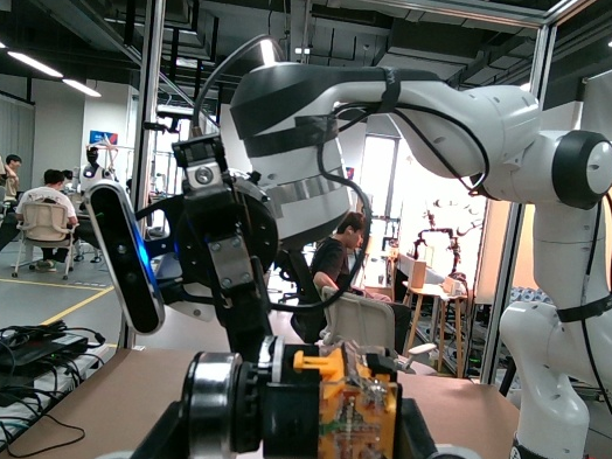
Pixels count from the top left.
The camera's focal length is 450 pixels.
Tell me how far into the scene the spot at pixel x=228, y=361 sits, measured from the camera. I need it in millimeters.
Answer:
144 millimeters
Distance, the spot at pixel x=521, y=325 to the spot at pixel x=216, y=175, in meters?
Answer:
0.699 meters
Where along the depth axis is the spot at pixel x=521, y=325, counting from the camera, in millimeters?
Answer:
786 millimeters
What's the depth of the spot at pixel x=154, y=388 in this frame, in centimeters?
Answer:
117.4 centimeters
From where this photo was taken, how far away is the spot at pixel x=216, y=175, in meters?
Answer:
0.283 meters
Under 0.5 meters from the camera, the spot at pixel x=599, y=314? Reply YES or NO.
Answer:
NO
